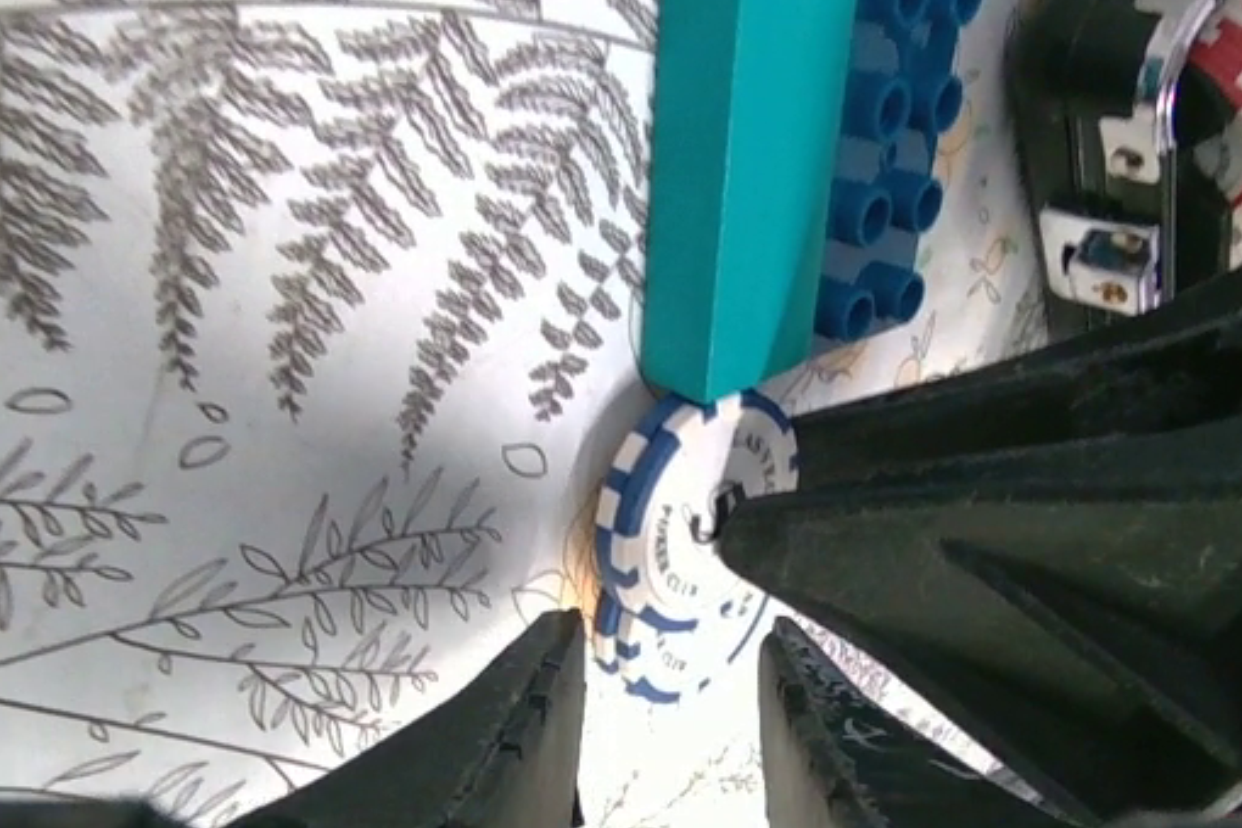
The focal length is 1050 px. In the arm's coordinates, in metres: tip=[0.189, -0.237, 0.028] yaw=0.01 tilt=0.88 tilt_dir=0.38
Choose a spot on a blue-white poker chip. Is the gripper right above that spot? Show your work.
Blue-white poker chip: pixel (700, 451)
Where the gripper would land: (564, 570)
Gap right in the picture ≈ 0.020 m
Gap up in the picture ≈ 0.016 m
Picture right, in the arm's axes = (cos(yaw), sin(yaw)) = (cos(0.01), sin(0.01)) = (1.000, 0.010)
Picture up, in the arm's axes = (-sin(yaw), cos(yaw)) = (-0.010, 1.000)
Move = gap right × picture right + gap up × picture up = 0.020 × (1.000, 0.010) + 0.016 × (-0.010, 1.000) = (0.020, 0.016) m
Goal = tip + move = (0.189, -0.237) + (0.020, 0.016) = (0.209, -0.221) m
Distance to move = √(0.020² + 0.016²) = 0.026 m
Lined up (within 0.02 m)? 0.026 ≥ 0.02, so no
